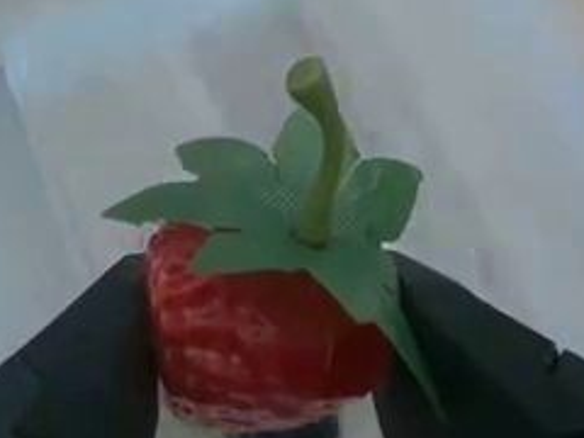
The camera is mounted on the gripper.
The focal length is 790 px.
Q1. At what distance from the camera does the red strawberry near column 256, row 341 appear?
A1. I'd estimate 8.8 centimetres.

Q2. How far from the camera would you say the point at column 356, row 120 is?
A2. Looks like 19.0 centimetres.

Q3. depth check: the point at column 354, row 47 vs the point at column 105, row 405, which is farther
A3. That would be the point at column 354, row 47.

Q4. Is the point at column 220, row 363 set back farther from the camera than the point at column 451, row 105? Answer yes or no.
A4. no

